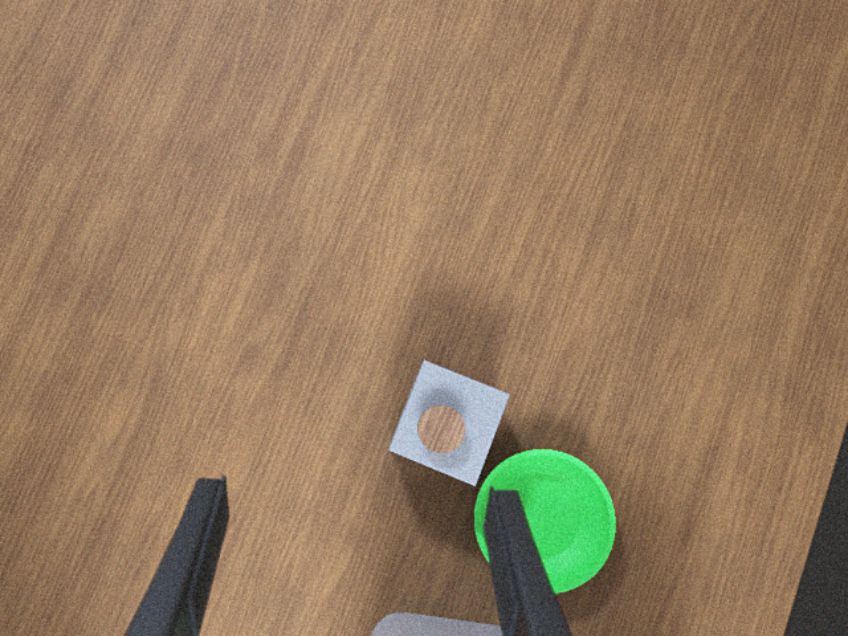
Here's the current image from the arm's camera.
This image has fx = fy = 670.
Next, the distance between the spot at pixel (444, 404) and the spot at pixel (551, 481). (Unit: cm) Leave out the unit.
11.2
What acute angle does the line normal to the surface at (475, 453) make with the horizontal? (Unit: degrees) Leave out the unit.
90
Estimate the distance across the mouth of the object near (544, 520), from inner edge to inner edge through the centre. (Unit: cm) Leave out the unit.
8.6
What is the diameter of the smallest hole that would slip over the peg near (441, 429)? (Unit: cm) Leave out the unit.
2.9
